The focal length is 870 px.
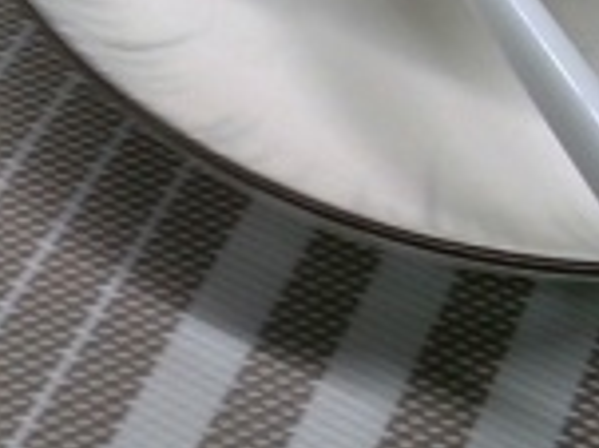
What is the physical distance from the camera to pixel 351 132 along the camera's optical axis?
5.43 inches

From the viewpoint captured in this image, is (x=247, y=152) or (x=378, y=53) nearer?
(x=247, y=152)

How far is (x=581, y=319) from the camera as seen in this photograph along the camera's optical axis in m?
0.137

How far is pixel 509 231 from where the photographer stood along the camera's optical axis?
0.124 metres

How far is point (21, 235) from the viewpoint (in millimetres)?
133

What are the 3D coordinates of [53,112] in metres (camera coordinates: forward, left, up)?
(0.143, 0.042, 0.019)

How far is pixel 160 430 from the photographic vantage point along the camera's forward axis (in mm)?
122

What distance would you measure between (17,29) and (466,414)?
99 mm

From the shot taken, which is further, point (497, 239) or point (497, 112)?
point (497, 112)

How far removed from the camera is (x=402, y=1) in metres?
0.153

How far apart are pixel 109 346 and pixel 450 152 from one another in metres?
0.060

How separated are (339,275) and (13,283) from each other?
0.051 meters

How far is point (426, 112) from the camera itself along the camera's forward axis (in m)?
0.143

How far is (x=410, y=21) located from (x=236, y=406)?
0.234 ft

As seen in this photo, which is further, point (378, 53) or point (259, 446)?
point (378, 53)

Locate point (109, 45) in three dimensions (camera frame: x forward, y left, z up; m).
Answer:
(0.128, 0.029, 0.027)

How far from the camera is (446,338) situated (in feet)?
0.438

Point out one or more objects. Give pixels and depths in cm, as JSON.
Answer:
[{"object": "white plate", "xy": [192, 25], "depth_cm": 14.3}, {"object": "thin white stick", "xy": [545, 61], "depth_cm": 10.5}]
